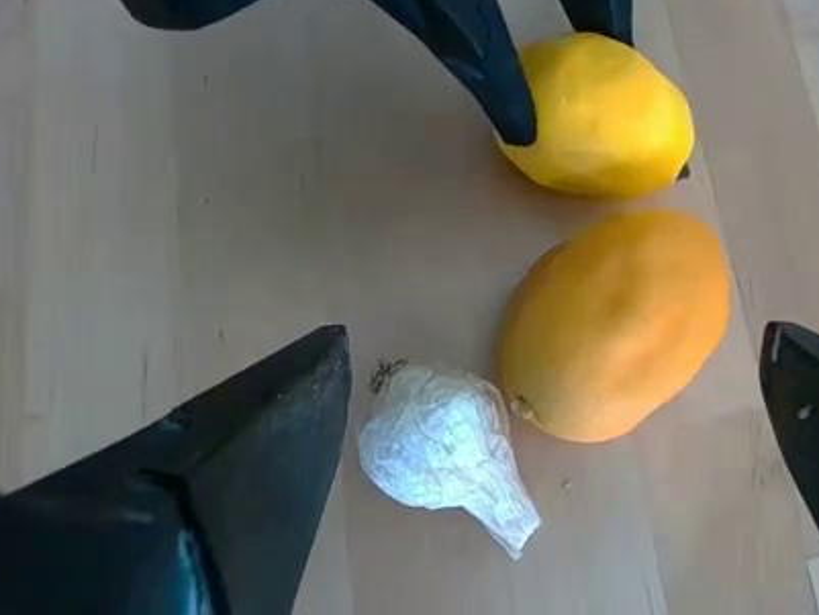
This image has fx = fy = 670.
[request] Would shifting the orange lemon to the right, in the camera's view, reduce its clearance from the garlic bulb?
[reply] no
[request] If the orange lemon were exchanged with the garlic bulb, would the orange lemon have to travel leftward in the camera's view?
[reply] yes
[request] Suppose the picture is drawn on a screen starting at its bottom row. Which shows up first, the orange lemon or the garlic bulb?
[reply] the garlic bulb
